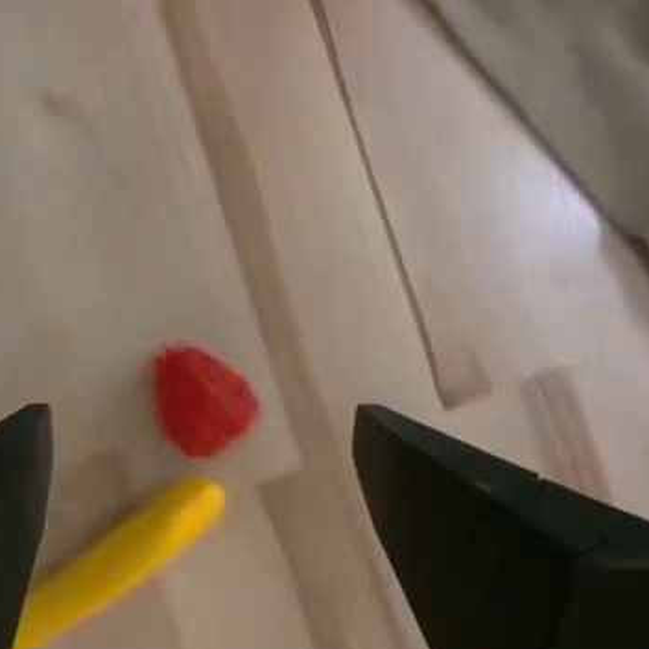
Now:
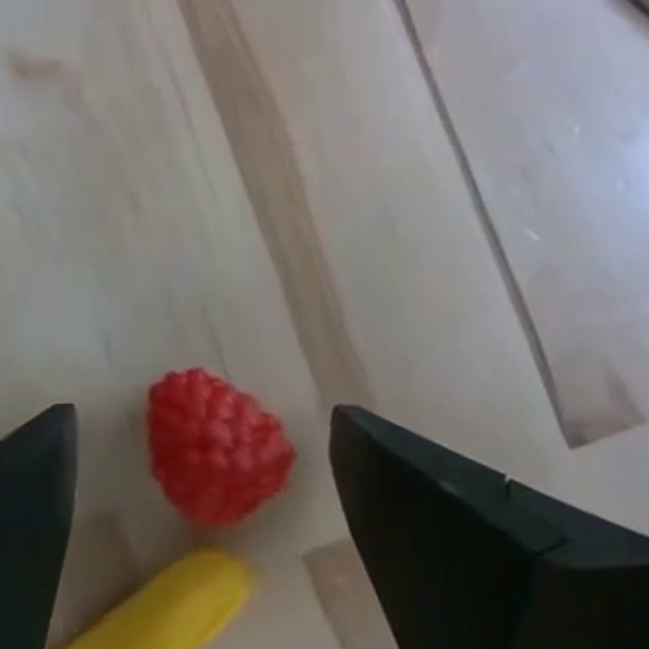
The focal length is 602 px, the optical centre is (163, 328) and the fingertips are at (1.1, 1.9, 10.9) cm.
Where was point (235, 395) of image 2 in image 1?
[216, 363]
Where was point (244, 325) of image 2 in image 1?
[220, 312]
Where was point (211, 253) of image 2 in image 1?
[196, 258]
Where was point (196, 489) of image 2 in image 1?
[186, 430]
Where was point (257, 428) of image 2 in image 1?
[233, 387]
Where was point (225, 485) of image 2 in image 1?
[208, 428]
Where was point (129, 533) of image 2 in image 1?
[128, 466]
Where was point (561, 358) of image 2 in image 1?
[441, 345]
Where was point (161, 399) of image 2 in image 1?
[160, 365]
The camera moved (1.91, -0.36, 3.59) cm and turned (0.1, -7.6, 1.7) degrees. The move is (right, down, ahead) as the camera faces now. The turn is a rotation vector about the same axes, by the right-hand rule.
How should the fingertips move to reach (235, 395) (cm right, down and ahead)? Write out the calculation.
Match in image 1: (216, 363)
Lens distortion: small
With the camera's turn undone = (216, 363) rotated by (-0.1, 7.6, -1.7) degrees = (299, 362)
Shift in x = 299 - 235 = 64 px
Pixels from centre = 299 - 163 = 136 px
Depth = (focal length · move right - pixels from centre · move ahead) / shift = (602 · 1.91 - 136 · 3.59) / 64 = (1149.82 - 488.24) / 64 = 661.58 / 64 = 10.3 cm
Right of the camera = (x - centre x) · depth / focal length = (235 - 163) · 10.3 / 602 = 1.2 cm
Down from the camera = (y - centre y) · depth / focal length = (395 - 328) · 10.3 / 602 = 1.1 cm
Offset = (right, down, depth) - fingertips = (1.2, 1.1, 10.3) - (1.1, 1.9, 10.9) = (0.1, -0.8, -0.6) cm
Is that point where the fingertips would close? yes
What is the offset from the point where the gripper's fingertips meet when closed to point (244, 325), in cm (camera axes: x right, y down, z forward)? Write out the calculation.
Match in image 1: (220, 312)
Lens distortion: small
With the camera's turn undone = (220, 312) rotated by (-0.1, 7.6, -1.7) degrees = (302, 310)
Shift in x = 302 - 244 = 58 px
Pixels from centre = 302 - 163 = 139 px
Depth = (focal length · move right - pixels from centre · move ahead) / shift = (602 · 1.91 - 139 · 3.59) / 58 = (1149.82 - 499.01) / 58 = 650.81 / 58 = 11.2 cm
Right of the camera = (x - centre x) · depth / focal length = (244 - 163) · 11.2 / 602 = 1.5 cm
Down from the camera = (y - centre y) · depth / focal length = (325 - 328) · 11.2 / 602 = -0.1 cm
Offset = (right, down, depth) - fingertips = (1.5, -0.1, 11.2) - (1.1, 1.9, 10.9) = (0.4, -2.0, 0.3) cm
Is that point where the fingertips would close? maybe
